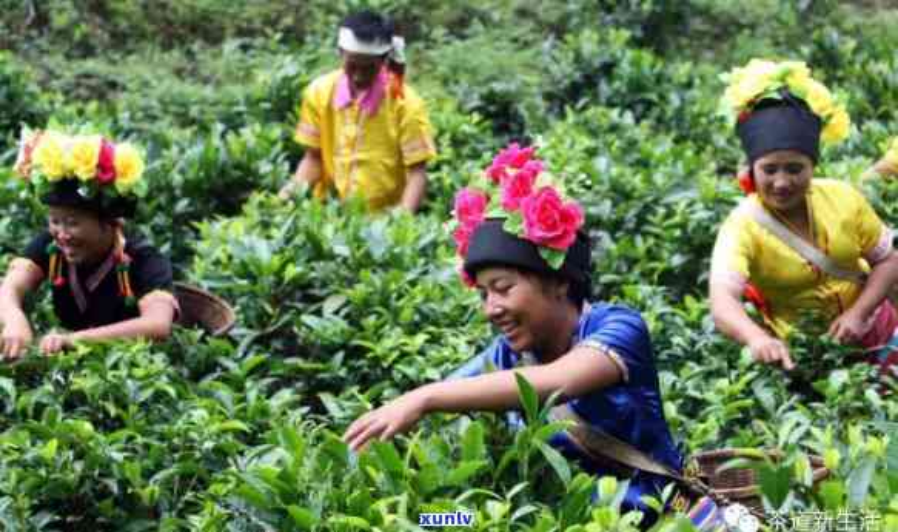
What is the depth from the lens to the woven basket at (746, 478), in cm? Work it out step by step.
Edges: (693, 461), (830, 473)
Physical size across the view ≈ 37.8 cm
Apparent size = √((830 − 693)² + (473 − 461)²) = 138 px
Focal length ≈ 1470 px
Depth = focal length × physical size ÷ apparent size = 1470 × 37.8 ÷ 138 = 402.7 cm
